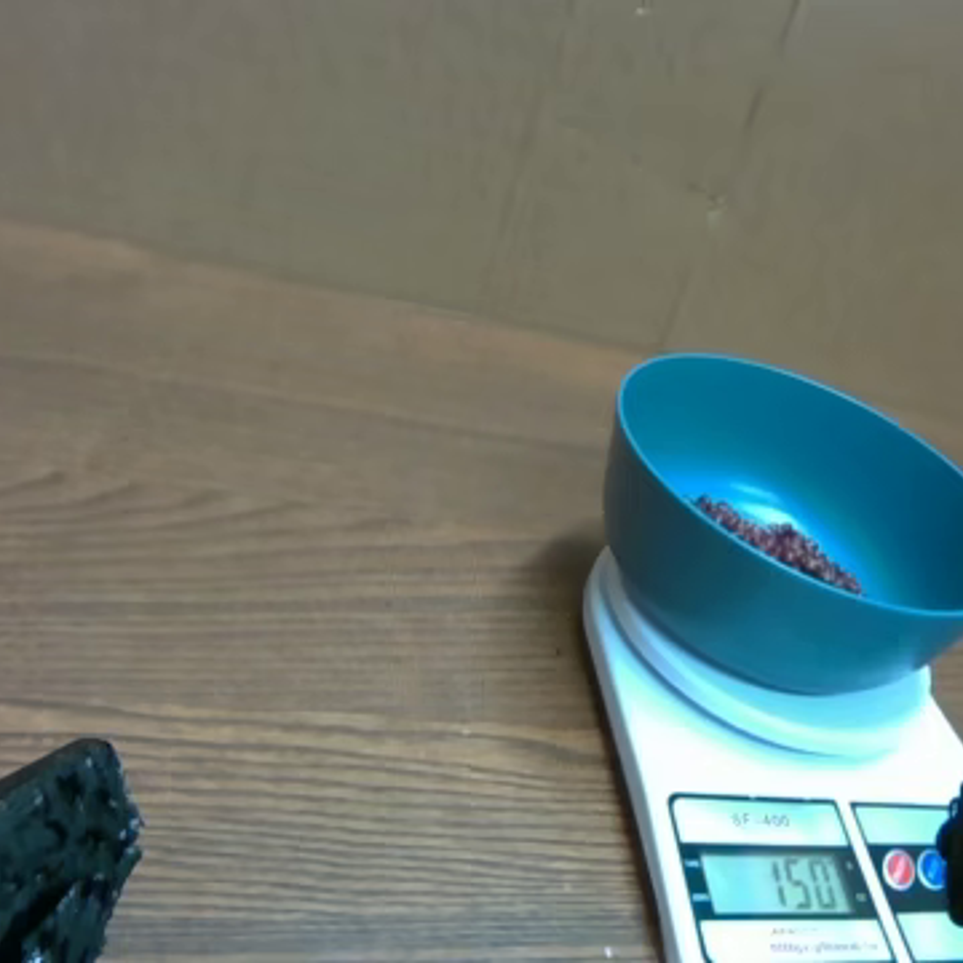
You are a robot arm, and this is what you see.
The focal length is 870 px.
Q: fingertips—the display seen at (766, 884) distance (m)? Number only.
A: 0.217
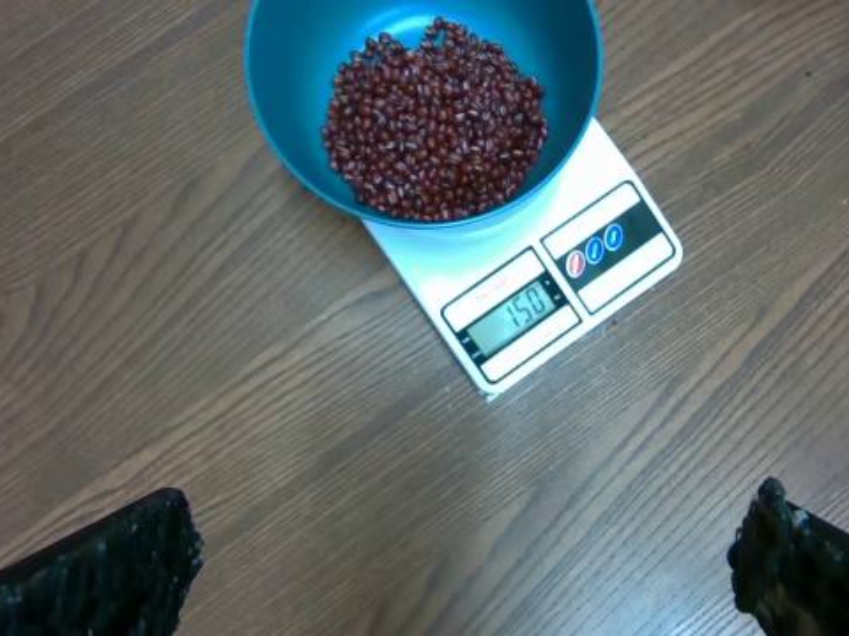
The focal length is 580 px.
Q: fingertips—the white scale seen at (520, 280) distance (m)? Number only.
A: 0.257
